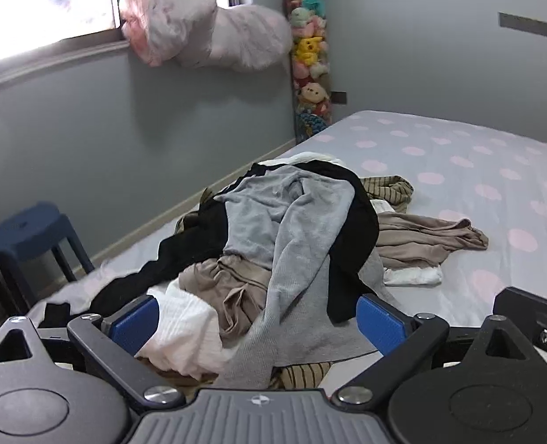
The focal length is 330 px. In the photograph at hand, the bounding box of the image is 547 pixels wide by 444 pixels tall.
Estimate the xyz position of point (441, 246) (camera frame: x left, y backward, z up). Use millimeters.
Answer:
(-275, -495, -39)

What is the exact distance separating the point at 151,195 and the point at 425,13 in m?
1.868

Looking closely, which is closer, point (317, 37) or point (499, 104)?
point (499, 104)

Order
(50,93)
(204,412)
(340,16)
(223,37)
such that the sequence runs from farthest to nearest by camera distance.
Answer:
1. (340,16)
2. (223,37)
3. (50,93)
4. (204,412)

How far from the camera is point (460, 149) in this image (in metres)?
0.902

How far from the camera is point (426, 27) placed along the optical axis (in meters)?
1.586

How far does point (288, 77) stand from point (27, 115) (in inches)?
64.48

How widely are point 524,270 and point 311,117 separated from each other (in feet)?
6.253

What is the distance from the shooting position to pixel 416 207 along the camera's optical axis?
2.074 feet

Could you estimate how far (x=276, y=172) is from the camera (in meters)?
0.617

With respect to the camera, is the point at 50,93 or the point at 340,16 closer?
the point at 50,93

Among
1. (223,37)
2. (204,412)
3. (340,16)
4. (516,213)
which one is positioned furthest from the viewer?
(340,16)

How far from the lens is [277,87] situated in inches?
78.70

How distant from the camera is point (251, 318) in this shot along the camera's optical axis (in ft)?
1.139

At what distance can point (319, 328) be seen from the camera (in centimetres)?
36.5

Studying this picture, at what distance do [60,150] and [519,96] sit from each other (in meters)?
2.316

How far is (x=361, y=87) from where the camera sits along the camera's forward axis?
6.636 feet

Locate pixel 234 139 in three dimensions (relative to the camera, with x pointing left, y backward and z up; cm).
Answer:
(21.6, -181.7, 46.4)

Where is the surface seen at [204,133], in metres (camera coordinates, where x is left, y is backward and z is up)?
(0.349, -1.618, 0.451)

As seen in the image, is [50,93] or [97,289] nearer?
[97,289]

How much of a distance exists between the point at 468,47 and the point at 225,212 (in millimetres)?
1880

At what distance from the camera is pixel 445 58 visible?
5.305 feet

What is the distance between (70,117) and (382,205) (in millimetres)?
1112
